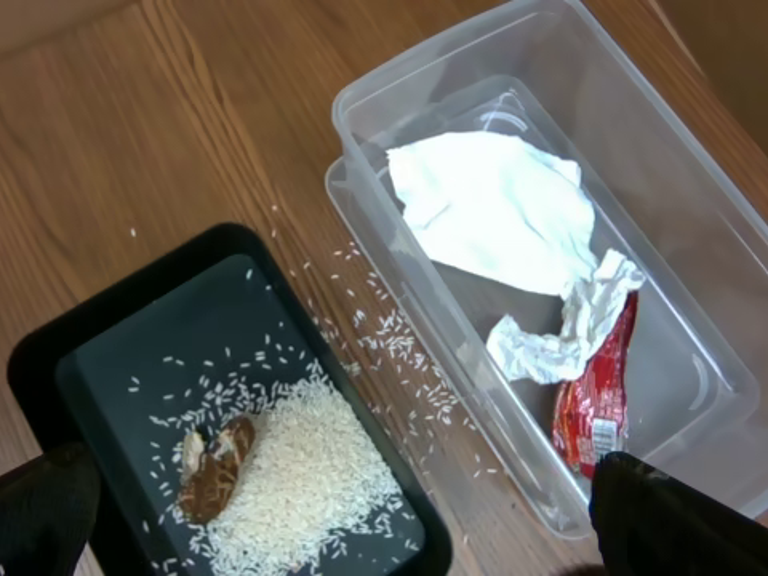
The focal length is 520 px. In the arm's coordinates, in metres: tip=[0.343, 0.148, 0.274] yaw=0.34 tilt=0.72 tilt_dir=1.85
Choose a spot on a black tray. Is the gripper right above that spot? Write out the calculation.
Black tray: at (138, 346)
Spot straight below the gripper: (323, 440)
Error right in the picture: about -0.136 m
Error up in the picture: about 0.065 m
Picture right, in the arm's axes = (cos(yaw), sin(yaw)) = (cos(0.34), sin(0.34)) = (0.943, 0.333)
Picture up, in the arm's axes = (-sin(yaw), cos(yaw)) = (-0.333, 0.943)
Move = error right * picture right + error up * picture up = -0.136 * (0.943, 0.333) + 0.065 * (-0.333, 0.943) = (-0.150, 0.016) m
New position = tip + move = (0.343, 0.148) + (-0.150, 0.016) = (0.193, 0.164) m
Length of the move = sqrt((-0.150)^2 + 0.016^2) = 0.151 m
Lined up (within 0.02 m)? 0.151 >= 0.02, so no
